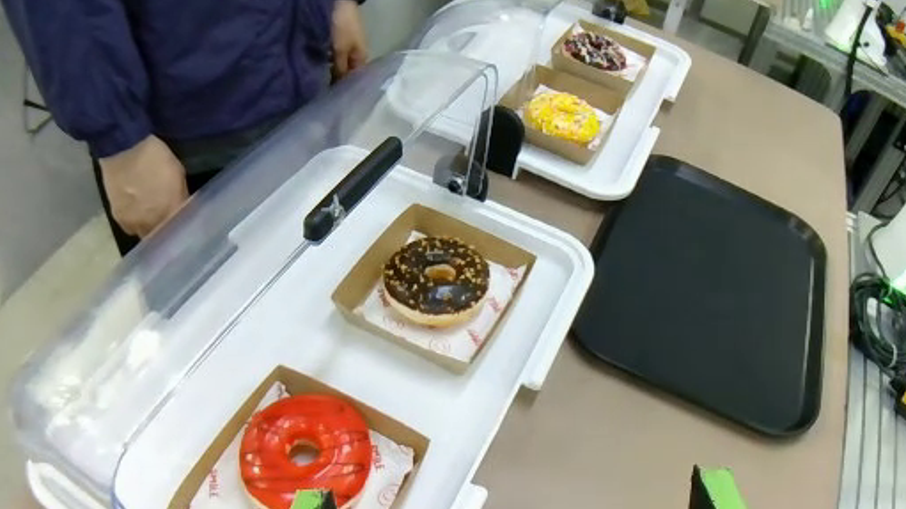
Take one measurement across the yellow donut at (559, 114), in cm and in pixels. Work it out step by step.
Actual span ≈ 8.9 cm
Opposite edges: (528, 106), (600, 124)
Span in pixels = √((600 - 528)² + (124 - 106)²) = 74 px
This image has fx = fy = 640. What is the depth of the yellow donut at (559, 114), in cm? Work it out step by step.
Depth = focal length · actual span / span in pixels = 640 · 8.9 / 74 = 77.0 cm
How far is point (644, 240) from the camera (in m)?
0.672
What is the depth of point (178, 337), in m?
0.310
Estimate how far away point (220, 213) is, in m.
0.377
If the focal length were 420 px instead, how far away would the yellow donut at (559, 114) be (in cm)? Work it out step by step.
Depth = focal length · actual span / span in pixels = 420 · 8.9 / 74 = 50.5 cm
